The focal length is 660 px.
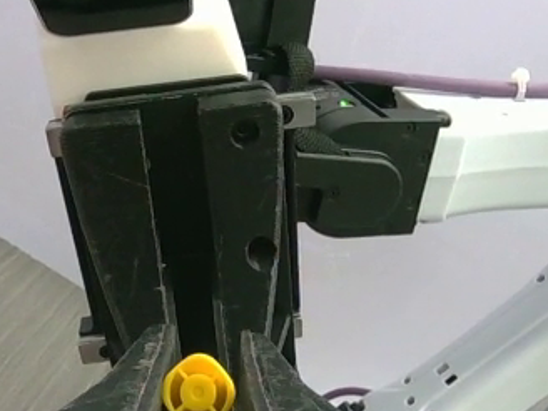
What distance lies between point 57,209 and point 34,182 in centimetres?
3.9

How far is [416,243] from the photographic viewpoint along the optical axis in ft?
2.423

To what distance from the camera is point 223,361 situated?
17.2 cm

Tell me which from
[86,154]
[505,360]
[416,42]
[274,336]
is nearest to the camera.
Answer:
[86,154]

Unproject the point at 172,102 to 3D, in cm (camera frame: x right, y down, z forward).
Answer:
(-2.8, -2.8, 18.4)

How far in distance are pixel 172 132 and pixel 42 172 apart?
1.914 ft

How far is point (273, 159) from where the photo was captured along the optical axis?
18.0cm

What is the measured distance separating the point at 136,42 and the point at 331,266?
58.2cm

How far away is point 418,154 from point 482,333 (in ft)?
0.613

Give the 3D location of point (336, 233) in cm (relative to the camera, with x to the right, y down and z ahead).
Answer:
(2.7, 1.2, 28.7)

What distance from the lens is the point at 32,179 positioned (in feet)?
2.376

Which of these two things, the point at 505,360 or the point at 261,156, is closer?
the point at 261,156

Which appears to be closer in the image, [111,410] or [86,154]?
[111,410]

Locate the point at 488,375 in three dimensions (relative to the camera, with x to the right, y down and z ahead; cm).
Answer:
(13.3, 10.6, 41.3)

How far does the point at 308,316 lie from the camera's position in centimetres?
76.5

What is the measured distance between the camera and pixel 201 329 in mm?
195

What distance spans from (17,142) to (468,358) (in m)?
0.529

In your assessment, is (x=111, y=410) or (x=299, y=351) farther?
(x=299, y=351)

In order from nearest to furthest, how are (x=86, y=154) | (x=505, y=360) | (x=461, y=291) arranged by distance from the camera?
1. (x=86, y=154)
2. (x=505, y=360)
3. (x=461, y=291)

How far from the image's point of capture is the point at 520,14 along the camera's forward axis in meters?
0.670

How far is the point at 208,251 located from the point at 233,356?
0.035 meters

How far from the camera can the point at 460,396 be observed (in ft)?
1.358

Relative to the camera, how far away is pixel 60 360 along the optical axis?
0.563 meters
